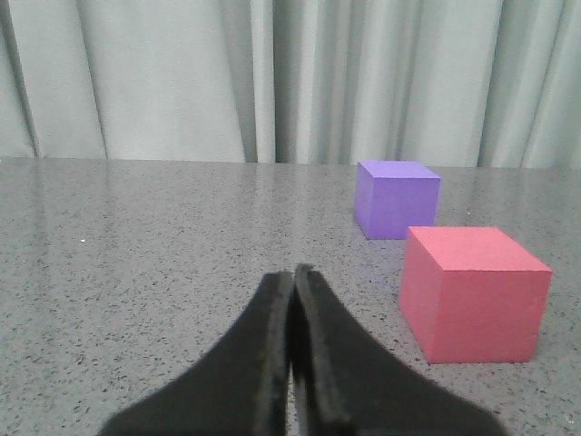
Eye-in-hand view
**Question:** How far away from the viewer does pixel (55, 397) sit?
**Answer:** 218mm.

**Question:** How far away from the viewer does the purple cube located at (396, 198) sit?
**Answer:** 397mm.

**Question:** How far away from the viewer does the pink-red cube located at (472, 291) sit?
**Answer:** 238mm.

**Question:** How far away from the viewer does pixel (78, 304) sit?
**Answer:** 295mm.

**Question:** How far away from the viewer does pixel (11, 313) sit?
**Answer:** 282mm.

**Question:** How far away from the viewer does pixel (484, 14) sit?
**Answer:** 610mm.

